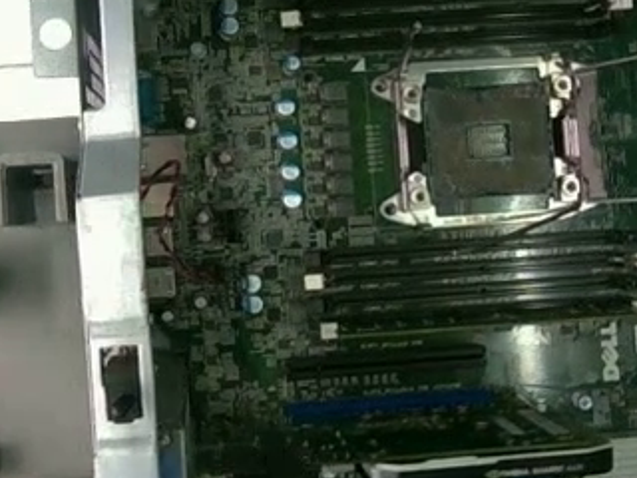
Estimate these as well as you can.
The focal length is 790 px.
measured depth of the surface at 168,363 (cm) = 33.0
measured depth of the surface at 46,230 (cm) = 35.5
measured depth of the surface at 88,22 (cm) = 21.3
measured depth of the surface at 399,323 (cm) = 36.7
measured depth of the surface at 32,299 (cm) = 35.5
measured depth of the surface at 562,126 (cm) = 37.1
